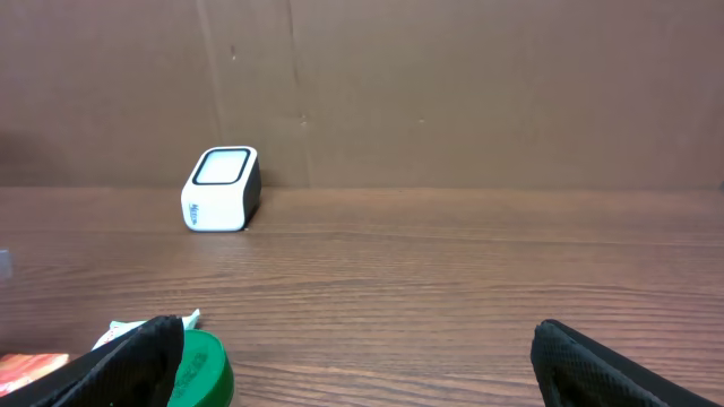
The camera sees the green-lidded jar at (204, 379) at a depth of 0.20 meters.
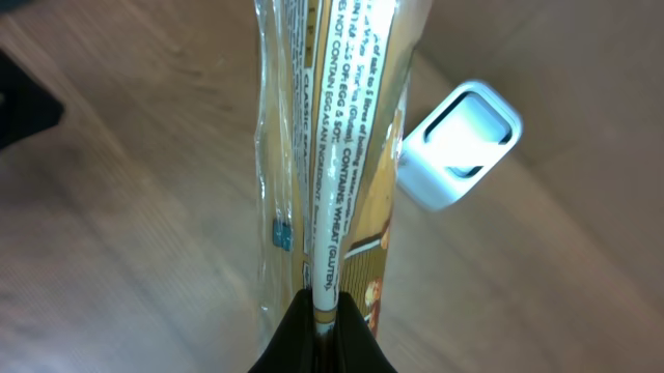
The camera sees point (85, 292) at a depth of 0.33 meters.
